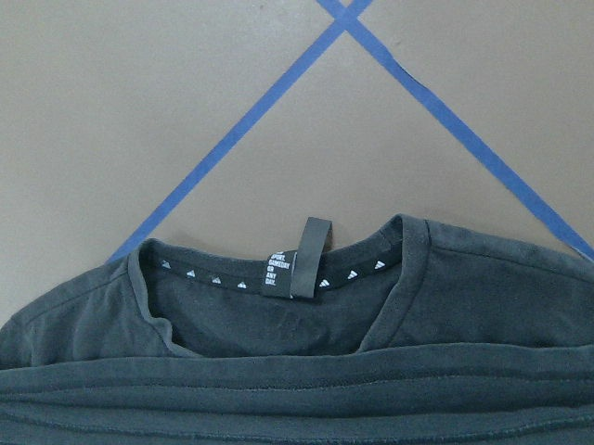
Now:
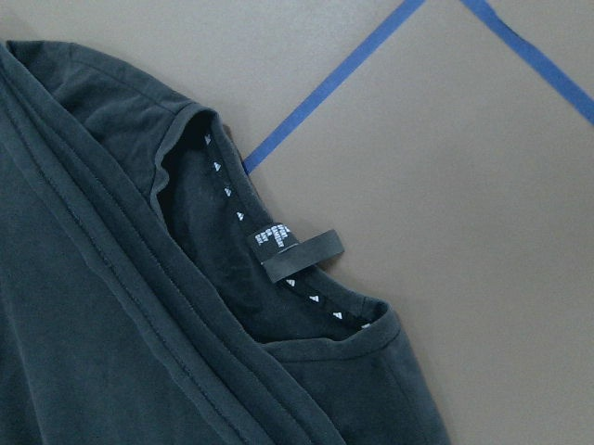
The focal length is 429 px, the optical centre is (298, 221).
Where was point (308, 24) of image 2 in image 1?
[224, 66]
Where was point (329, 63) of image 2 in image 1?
[245, 103]
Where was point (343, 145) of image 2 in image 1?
[259, 181]
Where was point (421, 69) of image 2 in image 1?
[327, 109]
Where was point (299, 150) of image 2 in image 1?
[218, 186]
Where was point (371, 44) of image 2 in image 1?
[282, 86]
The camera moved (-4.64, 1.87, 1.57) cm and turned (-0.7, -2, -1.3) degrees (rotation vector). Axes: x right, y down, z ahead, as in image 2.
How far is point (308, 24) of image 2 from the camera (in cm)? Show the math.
Same point in image 1: (224, 66)
Lens distortion: small
Corrected for the turn = (224, 66) rotated by (0.7, 2, 1.3) degrees = (243, 59)
Parallax in x = 243 - 308 = -65 px
Pixels from centre = 243 - 298 = -55 px
Depth = (focal length * move right - pixels from centre * move ahead) / parallax = (429 * (-4.64) - (-55) * 1.57) / (-65) = (-1990.56 - (-86.35)) / (-65) = -1904.21 / (-65) = 29.3 cm
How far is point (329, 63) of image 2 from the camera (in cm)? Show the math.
Same point in image 1: (245, 103)
Lens distortion: small
Corrected for the turn = (245, 103) rotated by (0.7, 2, 1.3) degrees = (263, 97)
Parallax in x = 263 - 329 = -66 px
Pixels from centre = 263 - 298 = -35 px
Depth = (focal length * move right - pixels from centre * move ahead) / parallax = (429 * (-4.64) - (-35) * 1.57) / (-66) = (-1990.56 - (-54.95)) / (-66) = -1935.61 / (-66) = 29.3 cm
